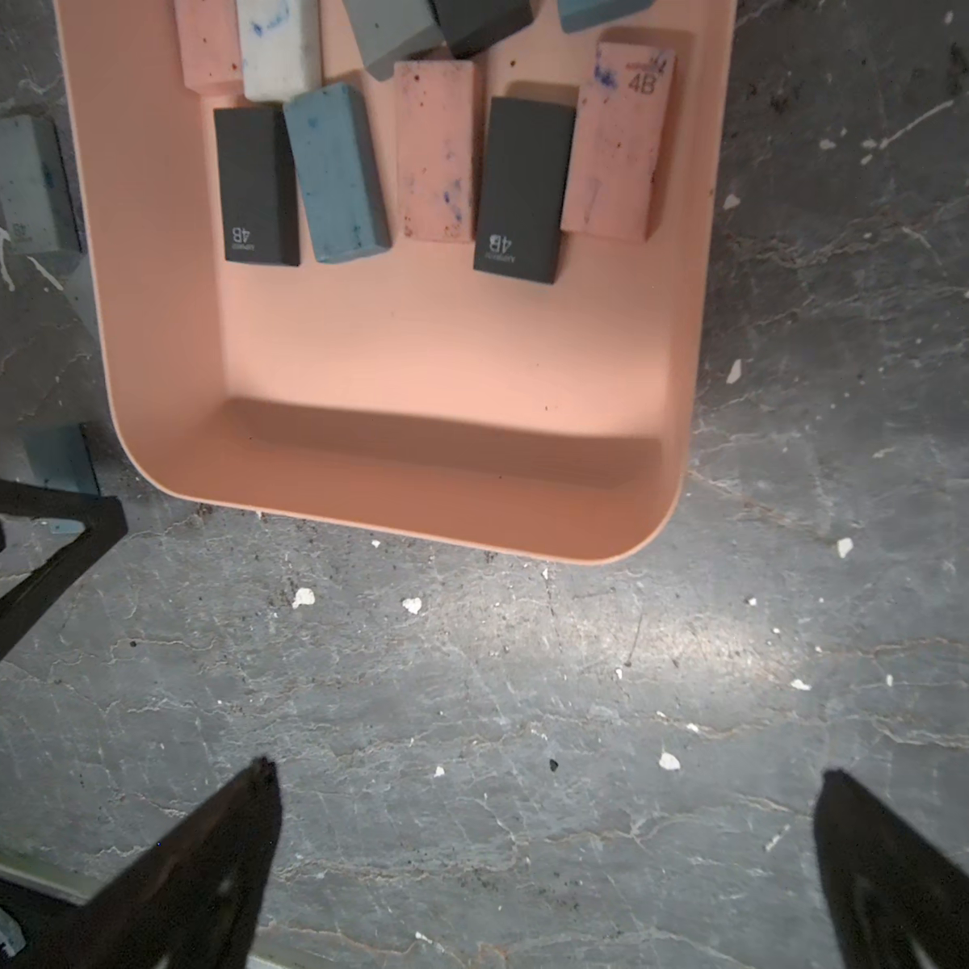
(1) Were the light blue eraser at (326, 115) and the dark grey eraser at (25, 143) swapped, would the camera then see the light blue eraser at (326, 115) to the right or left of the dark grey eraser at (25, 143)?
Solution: left
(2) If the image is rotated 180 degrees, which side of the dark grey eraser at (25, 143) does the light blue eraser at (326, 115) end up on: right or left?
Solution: left
